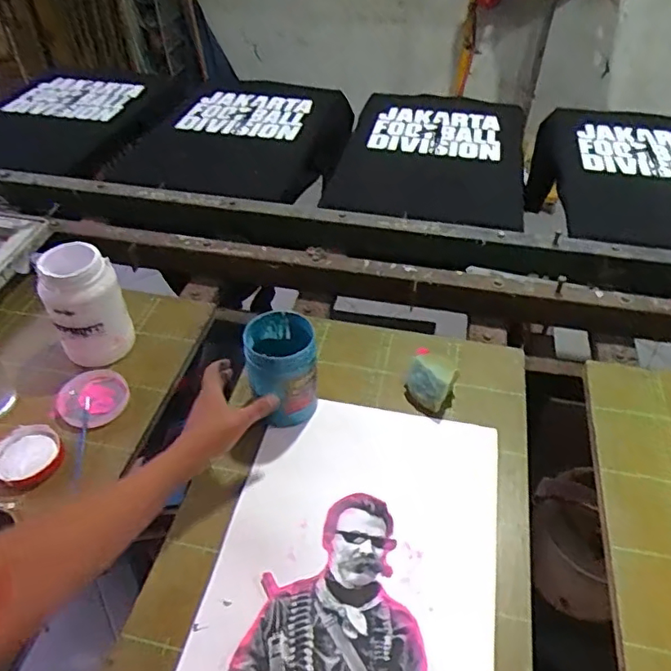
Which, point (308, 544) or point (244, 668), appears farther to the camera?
point (308, 544)

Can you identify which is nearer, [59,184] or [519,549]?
[519,549]

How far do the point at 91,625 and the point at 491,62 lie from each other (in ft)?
8.839

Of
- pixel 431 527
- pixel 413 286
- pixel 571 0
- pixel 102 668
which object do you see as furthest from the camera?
pixel 571 0

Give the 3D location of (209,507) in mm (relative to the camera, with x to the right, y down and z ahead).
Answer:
(-146, 199, 657)

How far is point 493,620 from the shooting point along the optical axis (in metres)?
0.577

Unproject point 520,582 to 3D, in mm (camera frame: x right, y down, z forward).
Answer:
(198, 265, 608)

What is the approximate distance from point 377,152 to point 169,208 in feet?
1.633

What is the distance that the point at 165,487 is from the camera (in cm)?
57.9

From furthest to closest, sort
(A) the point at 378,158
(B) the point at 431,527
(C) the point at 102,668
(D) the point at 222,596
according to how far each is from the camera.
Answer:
(A) the point at 378,158 → (B) the point at 431,527 → (D) the point at 222,596 → (C) the point at 102,668

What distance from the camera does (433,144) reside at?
1309 mm

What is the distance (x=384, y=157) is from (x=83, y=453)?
36.71 inches

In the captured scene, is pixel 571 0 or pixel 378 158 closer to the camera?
pixel 378 158

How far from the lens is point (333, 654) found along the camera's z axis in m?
0.549

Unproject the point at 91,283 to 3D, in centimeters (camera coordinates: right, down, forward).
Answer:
(-31.7, -6.7, 73.6)

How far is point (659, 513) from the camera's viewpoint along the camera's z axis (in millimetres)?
658

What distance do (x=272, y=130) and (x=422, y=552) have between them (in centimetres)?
108.7

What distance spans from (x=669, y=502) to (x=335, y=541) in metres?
0.397

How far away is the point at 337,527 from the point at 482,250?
581 millimetres

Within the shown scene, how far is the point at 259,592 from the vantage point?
589 millimetres

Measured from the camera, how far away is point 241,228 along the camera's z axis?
106.8 cm

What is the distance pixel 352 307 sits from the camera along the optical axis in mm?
961

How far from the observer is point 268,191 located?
145.1 cm
